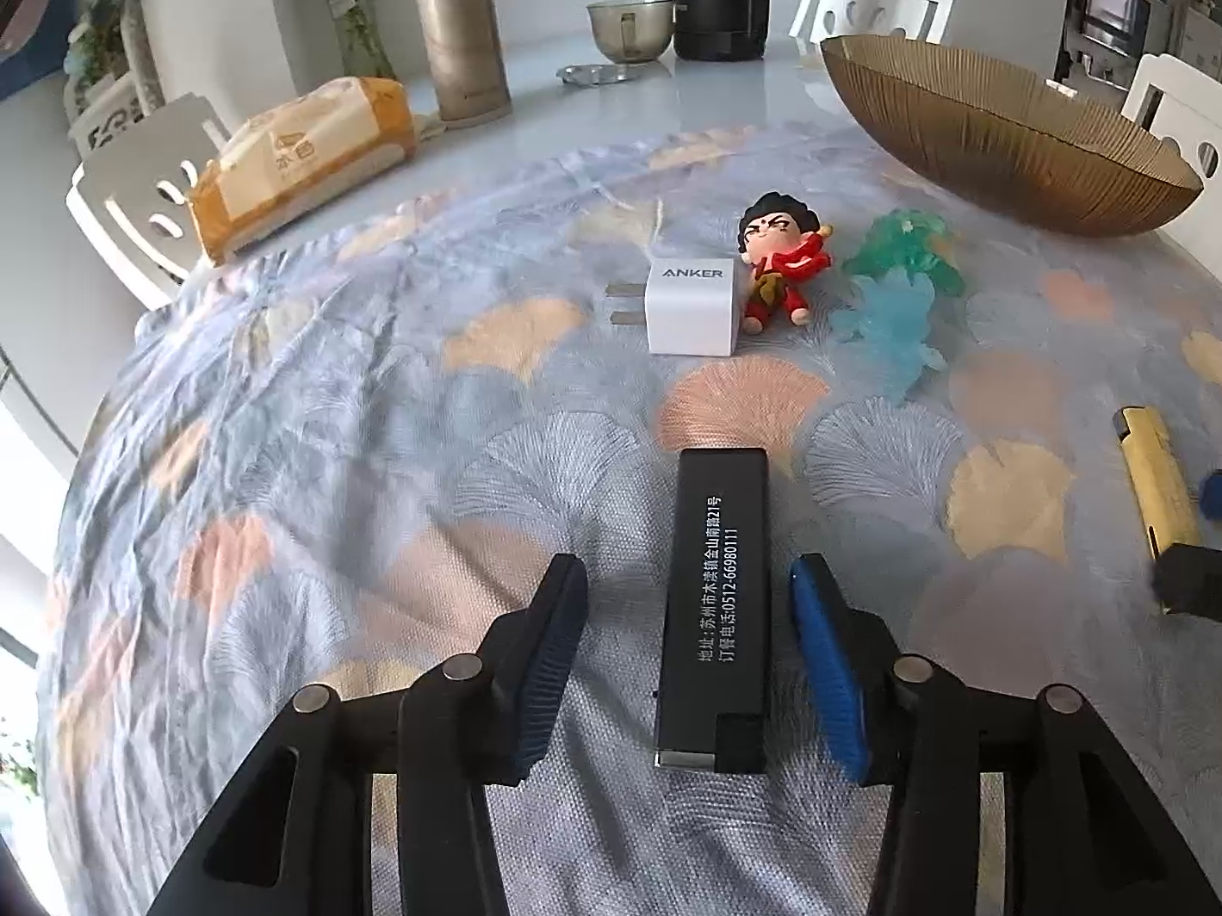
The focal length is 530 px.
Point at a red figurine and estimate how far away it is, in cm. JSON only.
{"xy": [781, 262], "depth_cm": 18.1}
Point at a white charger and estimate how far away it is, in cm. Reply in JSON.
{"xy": [694, 304], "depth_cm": 16.0}
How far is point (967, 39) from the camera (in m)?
0.94
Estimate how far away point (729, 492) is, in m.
0.13
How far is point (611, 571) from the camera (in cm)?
12.9
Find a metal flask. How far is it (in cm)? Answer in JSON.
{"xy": [456, 30], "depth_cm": 32.3}
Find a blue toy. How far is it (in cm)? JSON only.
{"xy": [890, 324], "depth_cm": 16.3}
